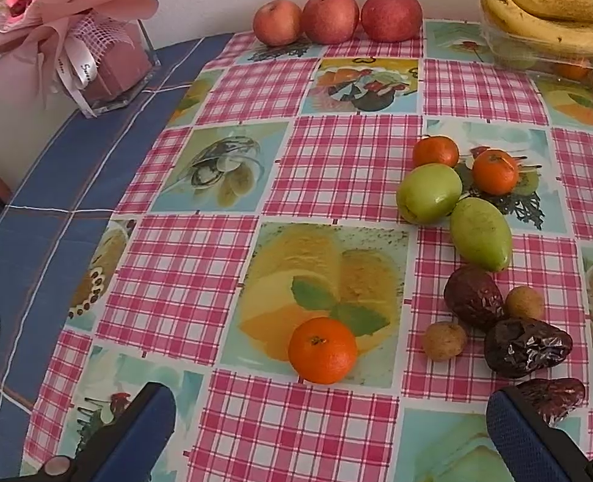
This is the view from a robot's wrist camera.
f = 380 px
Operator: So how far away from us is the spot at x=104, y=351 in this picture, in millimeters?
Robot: 268 mm
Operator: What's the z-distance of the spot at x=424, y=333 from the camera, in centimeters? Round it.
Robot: 20 cm
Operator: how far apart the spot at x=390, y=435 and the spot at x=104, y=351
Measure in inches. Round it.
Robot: 9 in
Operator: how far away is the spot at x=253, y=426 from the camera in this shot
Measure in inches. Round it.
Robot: 8 in
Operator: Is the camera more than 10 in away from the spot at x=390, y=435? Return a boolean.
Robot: false
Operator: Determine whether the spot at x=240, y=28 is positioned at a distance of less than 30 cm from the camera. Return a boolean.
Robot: false
